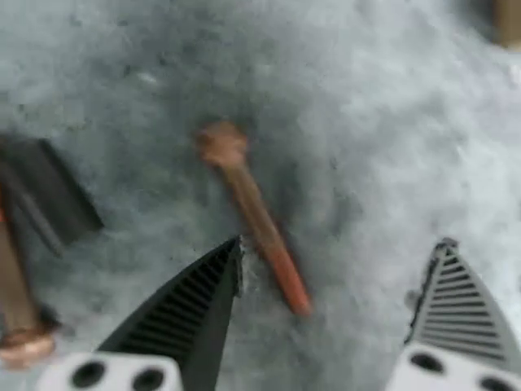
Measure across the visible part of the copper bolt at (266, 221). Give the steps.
Physical span ≈ 6.9 cm
Edge pixels: (210, 125), (306, 288)
Apparent span = sqrt((306 - 210)^2 + (288 - 125)^2) = 189 px
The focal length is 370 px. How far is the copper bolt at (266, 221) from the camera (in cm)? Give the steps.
Depth = focal length * physical span / apparent span = 370 * 6.9 / 189 = 13.5 cm
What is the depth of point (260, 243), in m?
0.130
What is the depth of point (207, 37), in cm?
12.6
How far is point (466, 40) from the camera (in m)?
0.142
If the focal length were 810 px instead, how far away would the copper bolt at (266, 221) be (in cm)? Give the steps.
Depth = focal length * physical span / apparent span = 810 * 6.9 / 189 = 29.6 cm
